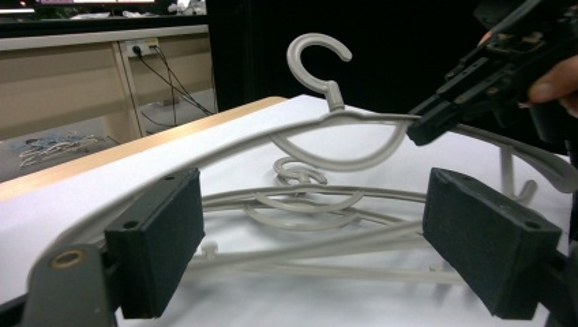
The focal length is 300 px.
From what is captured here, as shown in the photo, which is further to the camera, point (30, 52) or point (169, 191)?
point (30, 52)

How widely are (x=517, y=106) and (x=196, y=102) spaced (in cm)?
183.9

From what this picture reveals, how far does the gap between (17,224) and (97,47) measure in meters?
1.391

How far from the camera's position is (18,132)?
1327 mm

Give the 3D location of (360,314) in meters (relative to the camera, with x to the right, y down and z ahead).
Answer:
(0.056, 0.115, 0.224)

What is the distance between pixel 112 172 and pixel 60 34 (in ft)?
4.088

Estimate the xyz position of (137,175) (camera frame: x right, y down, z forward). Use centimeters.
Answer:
(-20.1, 1.6, 39.3)

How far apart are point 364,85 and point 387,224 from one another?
88.4 centimetres

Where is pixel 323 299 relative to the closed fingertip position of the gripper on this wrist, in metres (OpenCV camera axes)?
(0.018, 0.102, 0.122)

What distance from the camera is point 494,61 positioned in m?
0.245

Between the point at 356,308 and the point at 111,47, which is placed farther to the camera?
the point at 111,47

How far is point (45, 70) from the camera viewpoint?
51.10 inches

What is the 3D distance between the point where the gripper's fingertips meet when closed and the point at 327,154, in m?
0.336

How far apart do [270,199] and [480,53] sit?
24.1cm

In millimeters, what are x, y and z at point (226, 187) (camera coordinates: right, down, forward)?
(-75, 30, 368)

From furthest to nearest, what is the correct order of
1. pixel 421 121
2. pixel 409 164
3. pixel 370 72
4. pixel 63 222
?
pixel 370 72, pixel 409 164, pixel 63 222, pixel 421 121

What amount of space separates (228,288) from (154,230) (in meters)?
0.196

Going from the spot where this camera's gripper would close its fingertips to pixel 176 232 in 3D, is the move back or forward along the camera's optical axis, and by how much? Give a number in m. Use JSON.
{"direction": "back", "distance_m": 0.032}

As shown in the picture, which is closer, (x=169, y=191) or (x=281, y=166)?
(x=169, y=191)

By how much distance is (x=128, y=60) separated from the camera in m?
1.495

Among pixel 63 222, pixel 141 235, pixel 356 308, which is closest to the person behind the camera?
pixel 141 235

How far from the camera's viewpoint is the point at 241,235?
296 mm

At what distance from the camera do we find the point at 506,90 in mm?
218

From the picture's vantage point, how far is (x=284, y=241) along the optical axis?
289 millimetres

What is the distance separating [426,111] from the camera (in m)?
0.261

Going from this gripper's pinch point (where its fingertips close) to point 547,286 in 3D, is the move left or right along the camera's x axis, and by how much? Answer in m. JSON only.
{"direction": "right", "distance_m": 0.047}

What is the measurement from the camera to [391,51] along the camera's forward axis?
97.6 centimetres
